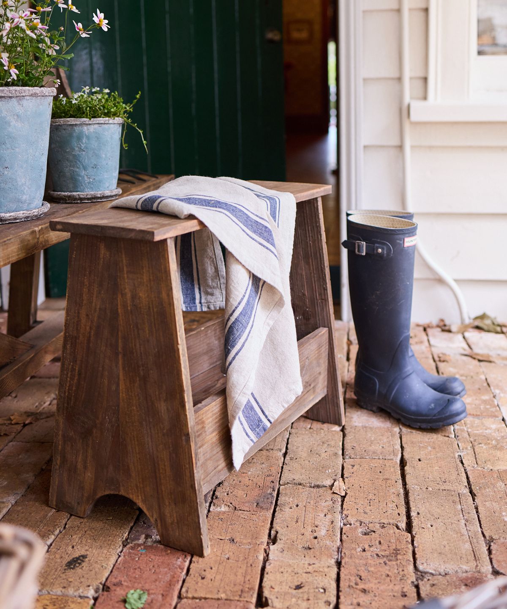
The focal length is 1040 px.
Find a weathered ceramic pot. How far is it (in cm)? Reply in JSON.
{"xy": [84, 159], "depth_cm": 180.2}
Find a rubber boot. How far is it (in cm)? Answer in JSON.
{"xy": [390, 323], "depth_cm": 199.2}
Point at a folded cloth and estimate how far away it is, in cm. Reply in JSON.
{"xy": [241, 292], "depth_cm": 161.2}
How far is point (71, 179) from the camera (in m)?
1.813
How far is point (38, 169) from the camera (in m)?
1.651
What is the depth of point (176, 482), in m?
1.581
